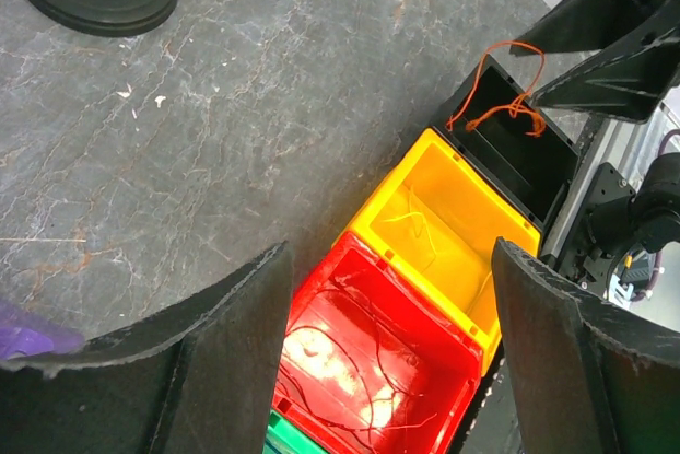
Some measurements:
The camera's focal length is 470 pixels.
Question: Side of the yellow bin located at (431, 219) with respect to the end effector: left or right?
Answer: right

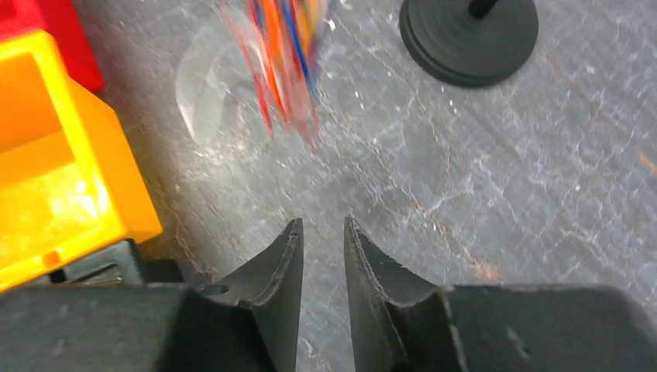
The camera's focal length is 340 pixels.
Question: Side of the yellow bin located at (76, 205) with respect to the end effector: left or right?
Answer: left

